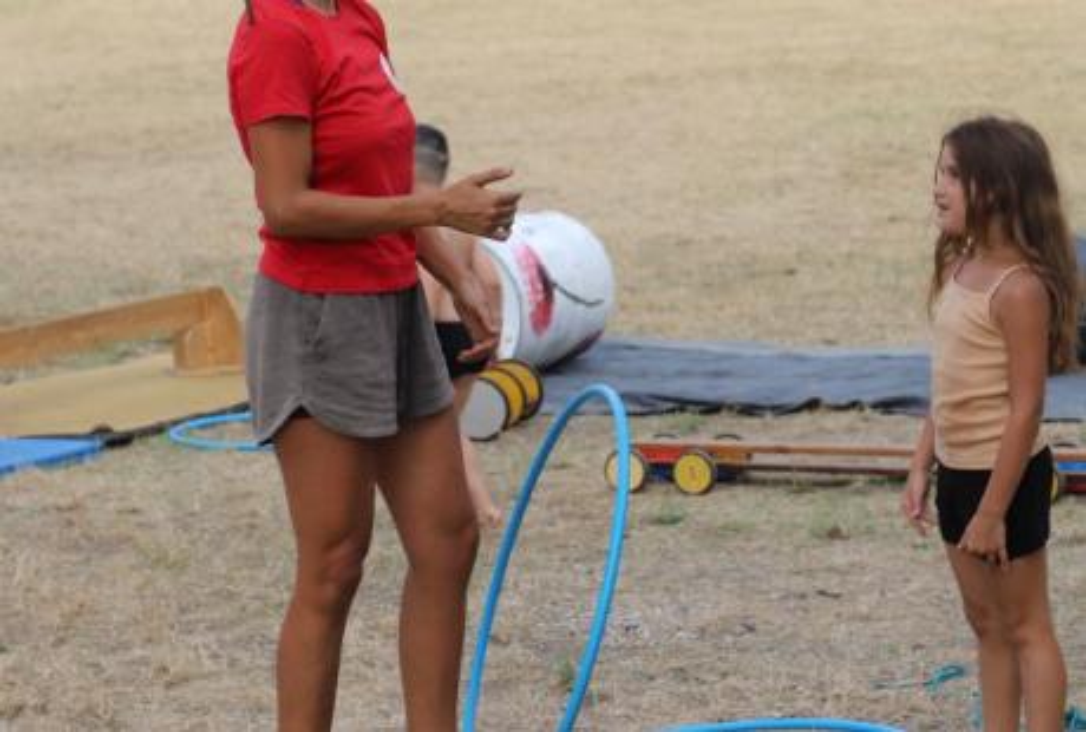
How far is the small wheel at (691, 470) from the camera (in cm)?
1564.8
